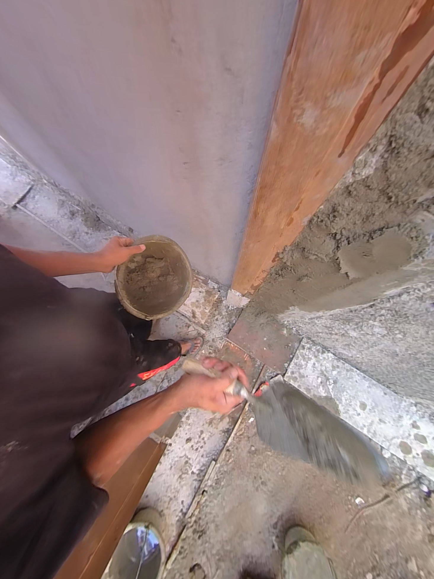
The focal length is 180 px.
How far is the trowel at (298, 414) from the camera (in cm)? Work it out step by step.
Edges: (190, 358), (378, 486)
Physical size ≈ 36.4 cm
Size in pixels = √((378 - 190)² + (486 - 358)²) = 227 px
Distance = focal length × physical size / size in pixels = 180 × 36.4 / 227 = 28.9 cm
